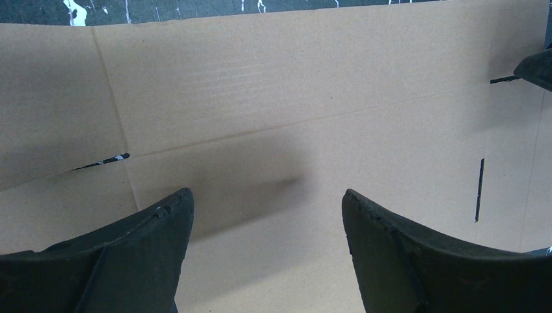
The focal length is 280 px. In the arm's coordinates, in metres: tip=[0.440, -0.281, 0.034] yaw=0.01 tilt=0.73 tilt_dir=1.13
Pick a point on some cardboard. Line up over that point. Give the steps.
Cardboard: at (269, 110)
Going straight down, the gripper lands at: (257, 184)
Gap right in the image ≈ 0.007 m
Gap up in the image ≈ 0.042 m
Image right, in the arm's axes = (cos(yaw), sin(yaw)) = (cos(0.01), sin(0.01)) = (1.000, 0.010)
Image up, in the arm's axes = (-sin(yaw), cos(yaw)) = (-0.010, 1.000)
Move = gap right × image right + gap up × image up = 0.007 × (1.000, 0.010) + 0.042 × (-0.010, 1.000) = (0.007, 0.042) m
New position = tip + move = (0.440, -0.281) + (0.007, 0.042) = (0.447, -0.239) m
Length of the move = √(0.007² + 0.042²) = 0.043 m
Already lined up (within 0.02 m)? 0.043 ≥ 0.02, so no
